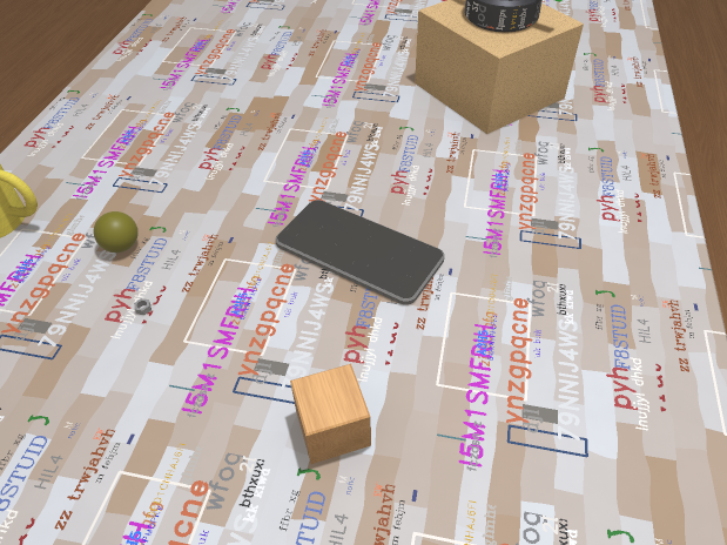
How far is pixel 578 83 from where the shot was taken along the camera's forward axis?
0.790m

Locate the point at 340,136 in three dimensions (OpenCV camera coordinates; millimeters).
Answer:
(-28, -159, 722)

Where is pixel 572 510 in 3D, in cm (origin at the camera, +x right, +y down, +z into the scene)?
(14.5, 16.5, 42.4)

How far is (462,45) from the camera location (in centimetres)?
68.8

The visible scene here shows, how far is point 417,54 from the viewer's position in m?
0.764

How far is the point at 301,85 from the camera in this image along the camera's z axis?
2.621ft

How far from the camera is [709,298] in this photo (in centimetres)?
54.9

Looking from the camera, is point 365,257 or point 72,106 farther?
point 72,106

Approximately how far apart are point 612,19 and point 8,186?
2.724 ft

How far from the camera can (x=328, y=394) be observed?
0.437 m

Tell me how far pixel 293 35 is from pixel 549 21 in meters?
0.370

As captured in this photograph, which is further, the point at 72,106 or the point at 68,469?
the point at 72,106

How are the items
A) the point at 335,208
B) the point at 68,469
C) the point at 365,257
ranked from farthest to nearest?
the point at 335,208 > the point at 365,257 > the point at 68,469

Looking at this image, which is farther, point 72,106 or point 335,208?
point 72,106

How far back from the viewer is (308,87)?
79.5 cm

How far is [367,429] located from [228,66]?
587mm

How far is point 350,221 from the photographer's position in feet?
2.009

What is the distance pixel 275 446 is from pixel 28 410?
20.1 cm

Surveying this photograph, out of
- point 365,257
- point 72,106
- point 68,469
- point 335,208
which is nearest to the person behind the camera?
point 68,469

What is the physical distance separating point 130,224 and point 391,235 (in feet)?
0.816

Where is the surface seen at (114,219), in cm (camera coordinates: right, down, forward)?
(-23.3, -5.0, 57.5)

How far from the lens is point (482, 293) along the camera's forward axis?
1.830 feet

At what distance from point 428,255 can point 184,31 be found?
56.9 cm
